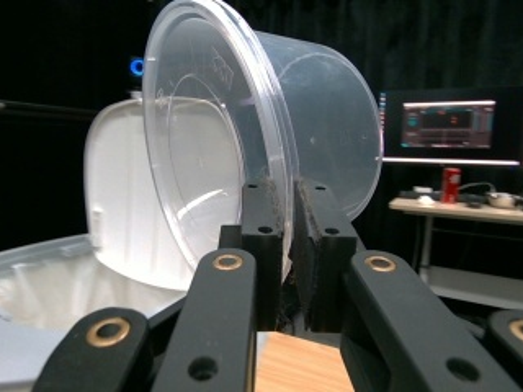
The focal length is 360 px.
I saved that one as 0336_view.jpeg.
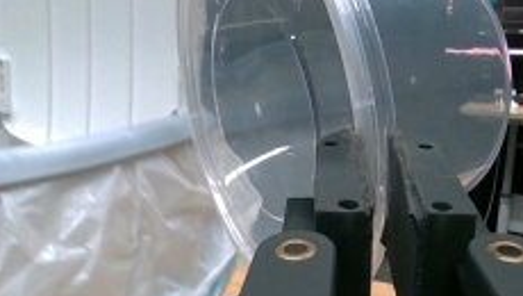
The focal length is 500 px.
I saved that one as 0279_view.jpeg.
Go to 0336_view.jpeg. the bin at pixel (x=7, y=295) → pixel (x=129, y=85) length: 1.28 meters
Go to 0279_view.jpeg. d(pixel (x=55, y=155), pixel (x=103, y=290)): 0.05 meters
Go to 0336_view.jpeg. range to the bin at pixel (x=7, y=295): 0.27 meters
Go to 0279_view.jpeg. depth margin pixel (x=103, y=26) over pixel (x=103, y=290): 0.10 meters
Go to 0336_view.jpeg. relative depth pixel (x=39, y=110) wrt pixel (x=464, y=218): -0.28 meters
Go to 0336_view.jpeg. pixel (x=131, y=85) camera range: 1.41 meters
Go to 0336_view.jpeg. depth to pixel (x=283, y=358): 0.56 meters
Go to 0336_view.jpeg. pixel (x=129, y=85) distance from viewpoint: 1.40 meters
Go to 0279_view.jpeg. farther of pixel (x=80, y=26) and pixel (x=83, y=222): pixel (x=80, y=26)
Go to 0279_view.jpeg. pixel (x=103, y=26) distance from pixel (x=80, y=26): 0.02 meters
